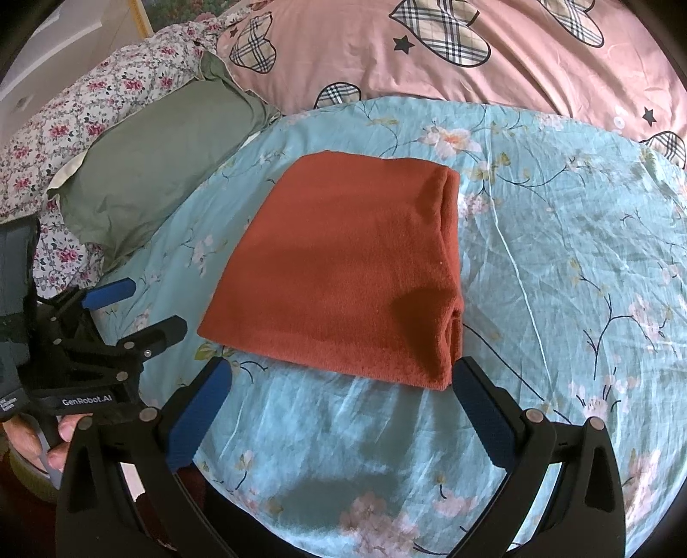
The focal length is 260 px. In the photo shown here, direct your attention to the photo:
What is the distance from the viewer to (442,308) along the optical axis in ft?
0.561

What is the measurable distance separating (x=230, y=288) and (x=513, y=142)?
46.3cm

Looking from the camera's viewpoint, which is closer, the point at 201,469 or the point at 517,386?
the point at 517,386

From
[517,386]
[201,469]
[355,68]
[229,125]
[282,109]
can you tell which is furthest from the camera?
[282,109]

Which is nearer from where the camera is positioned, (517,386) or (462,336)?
(517,386)

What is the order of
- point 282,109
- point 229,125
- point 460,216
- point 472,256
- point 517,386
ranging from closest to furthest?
point 517,386, point 472,256, point 460,216, point 229,125, point 282,109

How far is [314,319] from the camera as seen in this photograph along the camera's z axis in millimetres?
208

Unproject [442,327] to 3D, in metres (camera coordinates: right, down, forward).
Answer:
(0.067, 0.029, 0.164)

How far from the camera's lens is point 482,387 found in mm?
82

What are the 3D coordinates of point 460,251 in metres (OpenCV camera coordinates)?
(0.124, -0.033, 0.253)

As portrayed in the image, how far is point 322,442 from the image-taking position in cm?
17.1

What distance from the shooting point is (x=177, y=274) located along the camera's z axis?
352mm

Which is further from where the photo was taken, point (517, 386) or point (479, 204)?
point (479, 204)

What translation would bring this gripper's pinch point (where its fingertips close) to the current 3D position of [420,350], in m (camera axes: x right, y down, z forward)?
(0.054, 0.009, 0.041)

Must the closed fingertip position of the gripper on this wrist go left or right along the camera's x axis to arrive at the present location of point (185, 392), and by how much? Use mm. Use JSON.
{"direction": "left", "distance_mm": 57}

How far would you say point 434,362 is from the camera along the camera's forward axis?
16.0 cm

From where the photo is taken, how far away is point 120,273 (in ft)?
1.366

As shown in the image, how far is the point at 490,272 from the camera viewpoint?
0.220 metres

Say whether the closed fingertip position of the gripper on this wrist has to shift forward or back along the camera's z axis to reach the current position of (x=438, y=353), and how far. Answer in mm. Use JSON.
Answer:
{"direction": "forward", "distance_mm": 30}

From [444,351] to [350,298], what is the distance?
0.281ft

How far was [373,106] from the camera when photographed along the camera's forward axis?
0.477 meters

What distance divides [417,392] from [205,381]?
14.7cm

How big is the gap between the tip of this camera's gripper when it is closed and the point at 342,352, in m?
0.060

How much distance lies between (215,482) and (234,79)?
901 mm

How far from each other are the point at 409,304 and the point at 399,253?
50 mm

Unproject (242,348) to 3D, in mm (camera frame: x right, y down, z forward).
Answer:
(-87, 59, 221)

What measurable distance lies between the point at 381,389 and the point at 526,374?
11.1cm
